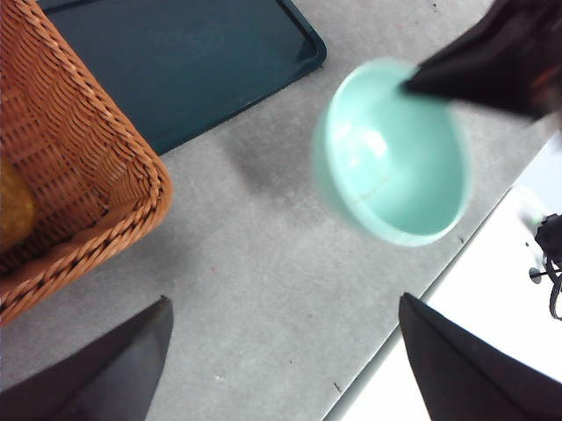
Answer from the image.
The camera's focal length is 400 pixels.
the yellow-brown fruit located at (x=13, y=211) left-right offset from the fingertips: 16.5 centimeters to the left.
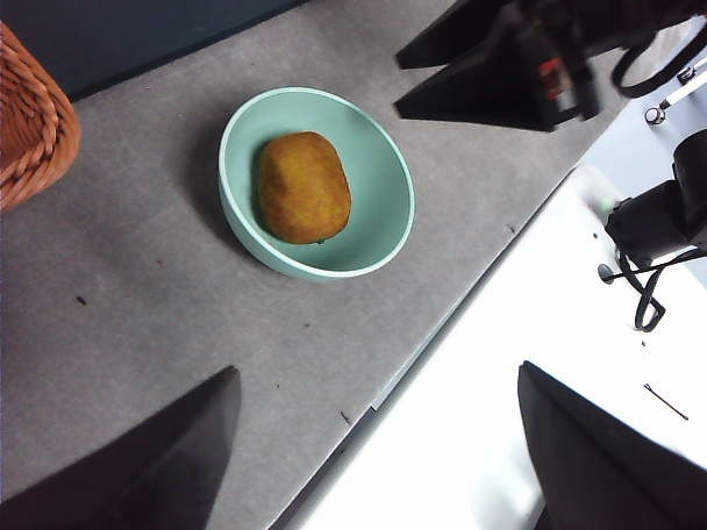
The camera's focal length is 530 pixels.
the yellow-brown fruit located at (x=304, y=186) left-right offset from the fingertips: 4.6 centimeters to the left.
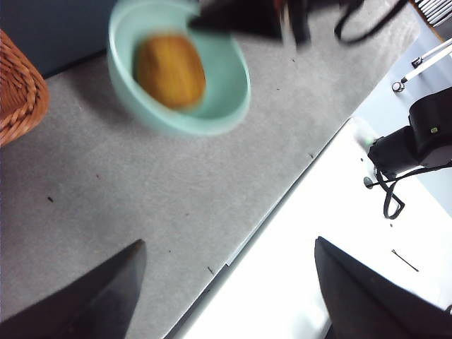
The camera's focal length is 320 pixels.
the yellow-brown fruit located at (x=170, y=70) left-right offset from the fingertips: 5.8 centimeters to the left.
